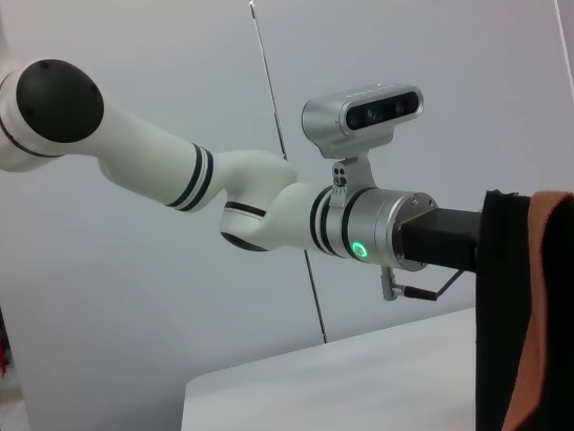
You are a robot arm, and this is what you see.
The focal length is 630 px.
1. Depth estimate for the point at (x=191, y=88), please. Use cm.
82.8 centimetres.
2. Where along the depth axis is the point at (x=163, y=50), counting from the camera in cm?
82.0 centimetres.
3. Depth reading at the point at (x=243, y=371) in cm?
79.9 centimetres.
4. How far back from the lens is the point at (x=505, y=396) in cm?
30.8 centimetres.
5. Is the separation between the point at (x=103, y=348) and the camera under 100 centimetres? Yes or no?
Yes.
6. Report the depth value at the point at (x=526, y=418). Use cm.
27.9 centimetres.
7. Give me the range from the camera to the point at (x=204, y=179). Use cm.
52.0 centimetres.
